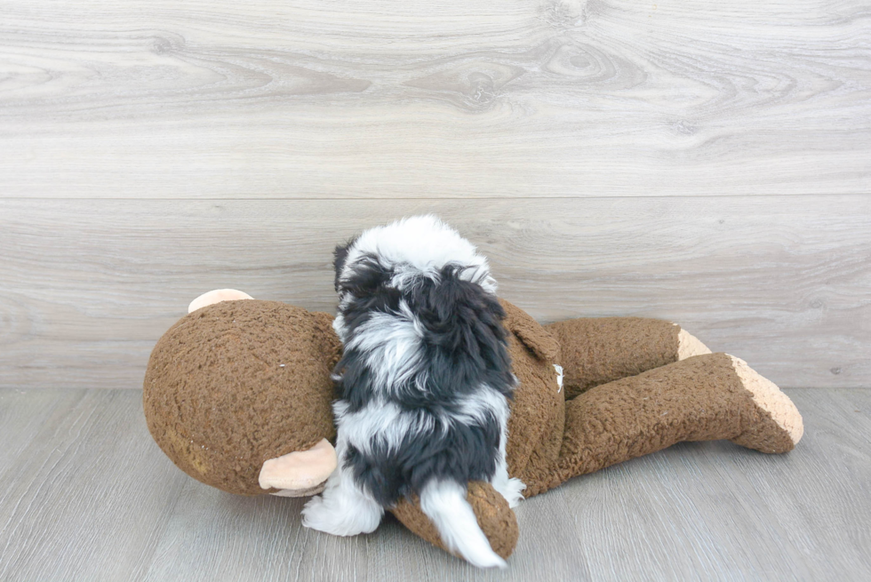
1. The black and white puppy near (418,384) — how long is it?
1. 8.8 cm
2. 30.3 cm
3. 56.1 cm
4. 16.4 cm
2. 30.3 cm
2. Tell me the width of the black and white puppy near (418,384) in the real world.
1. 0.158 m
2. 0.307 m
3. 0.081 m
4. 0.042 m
1. 0.158 m
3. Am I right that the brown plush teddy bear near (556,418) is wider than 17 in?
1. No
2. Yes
1. No
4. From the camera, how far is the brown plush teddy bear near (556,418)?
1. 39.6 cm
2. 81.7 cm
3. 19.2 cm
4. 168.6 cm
2. 81.7 cm
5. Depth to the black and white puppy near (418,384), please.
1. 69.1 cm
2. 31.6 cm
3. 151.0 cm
1. 69.1 cm
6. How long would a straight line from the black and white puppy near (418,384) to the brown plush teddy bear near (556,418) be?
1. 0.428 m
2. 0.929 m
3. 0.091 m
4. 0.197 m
4. 0.197 m
